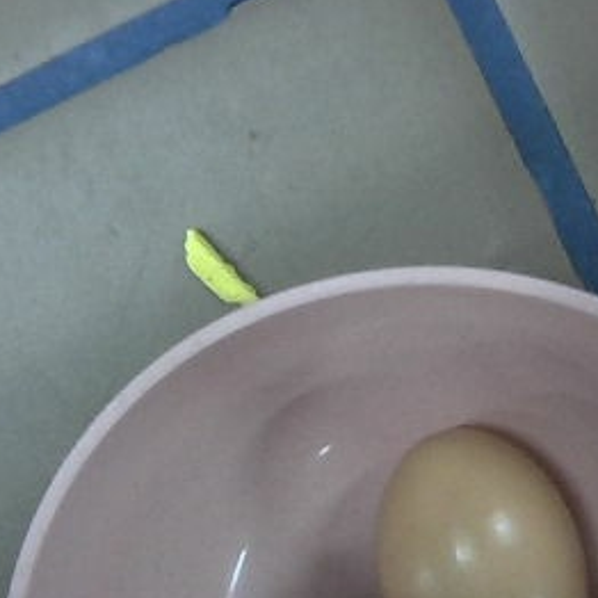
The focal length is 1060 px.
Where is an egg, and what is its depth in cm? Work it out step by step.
Position in the image: (480, 546)
Edges: (377, 566), (585, 566)
Size in pixels = 585 - 377 = 208 px
Physical size ≈ 4.1 cm
Depth = focal length · physical size / size in pixels = 1060 · 4.1 / 208 = 20.9 cm
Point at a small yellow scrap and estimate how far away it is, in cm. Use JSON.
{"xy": [215, 272], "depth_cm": 21.8}
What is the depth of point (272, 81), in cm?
21.4
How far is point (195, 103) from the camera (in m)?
0.216
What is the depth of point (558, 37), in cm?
21.1
